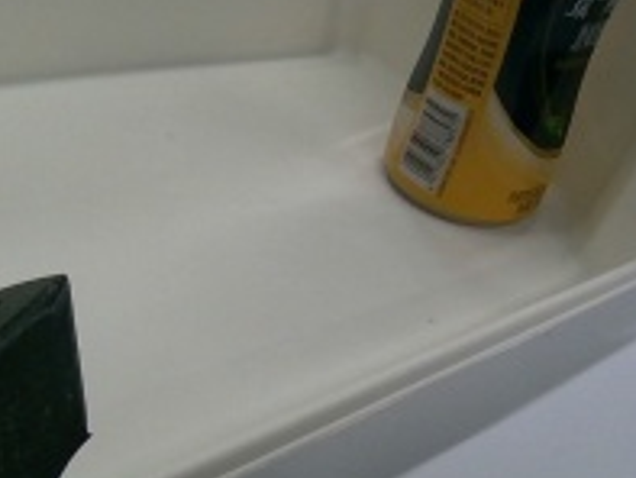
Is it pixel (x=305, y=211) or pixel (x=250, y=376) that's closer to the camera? pixel (x=250, y=376)
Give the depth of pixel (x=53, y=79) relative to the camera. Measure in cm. 27.5
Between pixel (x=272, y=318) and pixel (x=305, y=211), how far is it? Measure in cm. 5.3
